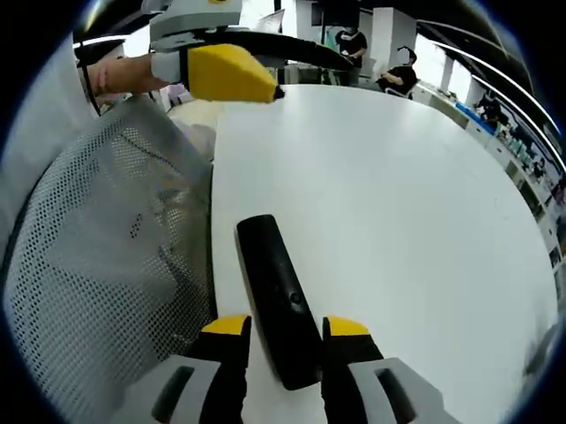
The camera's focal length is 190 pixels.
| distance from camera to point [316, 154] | 0.262 metres. |
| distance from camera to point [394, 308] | 0.135 metres. |
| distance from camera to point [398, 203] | 0.205 metres. |
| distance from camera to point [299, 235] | 0.182 metres. |
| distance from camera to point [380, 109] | 0.425 metres. |
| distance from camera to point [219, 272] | 0.160 metres. |
